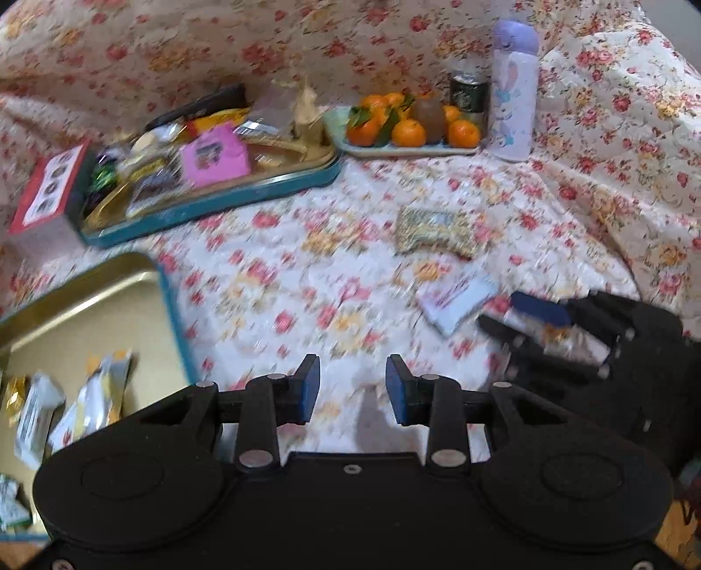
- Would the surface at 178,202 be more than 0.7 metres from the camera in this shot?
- No.
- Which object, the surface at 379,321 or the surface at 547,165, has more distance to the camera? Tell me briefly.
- The surface at 547,165.
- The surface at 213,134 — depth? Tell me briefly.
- Looks like 0.295 metres.
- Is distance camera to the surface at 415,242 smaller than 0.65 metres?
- Yes.
